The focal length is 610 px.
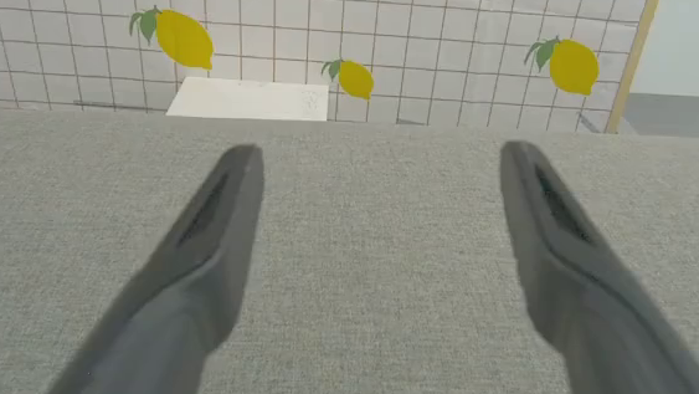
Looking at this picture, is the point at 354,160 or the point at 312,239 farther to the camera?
the point at 354,160

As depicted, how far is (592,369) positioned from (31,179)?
33.0 cm

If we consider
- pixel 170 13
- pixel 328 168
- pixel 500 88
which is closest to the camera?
pixel 328 168

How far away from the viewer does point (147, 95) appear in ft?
2.99

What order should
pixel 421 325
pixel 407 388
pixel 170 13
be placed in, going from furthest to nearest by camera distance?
pixel 170 13
pixel 421 325
pixel 407 388

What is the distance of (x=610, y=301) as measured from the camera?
73mm

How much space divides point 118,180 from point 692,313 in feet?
0.96

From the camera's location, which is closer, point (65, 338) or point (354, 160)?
point (65, 338)

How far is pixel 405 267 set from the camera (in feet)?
0.94

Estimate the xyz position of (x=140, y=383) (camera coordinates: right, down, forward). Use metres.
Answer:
(-0.023, 0.021, 0.071)

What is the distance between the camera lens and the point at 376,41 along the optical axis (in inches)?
34.09

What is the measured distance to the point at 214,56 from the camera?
876mm

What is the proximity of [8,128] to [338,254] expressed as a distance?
0.24 m

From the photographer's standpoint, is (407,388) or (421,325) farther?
(421,325)

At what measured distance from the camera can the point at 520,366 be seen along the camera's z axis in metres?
0.25

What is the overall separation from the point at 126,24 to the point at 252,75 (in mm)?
193

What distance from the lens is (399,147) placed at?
0.39m

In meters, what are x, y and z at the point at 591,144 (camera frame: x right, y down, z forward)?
(0.167, -0.037, 0.414)

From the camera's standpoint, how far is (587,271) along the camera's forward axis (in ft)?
0.25

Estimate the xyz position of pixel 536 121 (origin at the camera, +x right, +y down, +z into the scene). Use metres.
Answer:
(0.296, -0.122, 0.945)

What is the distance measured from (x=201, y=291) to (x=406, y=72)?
0.85 m

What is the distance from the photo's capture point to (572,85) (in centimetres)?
91.0

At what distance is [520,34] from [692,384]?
865mm
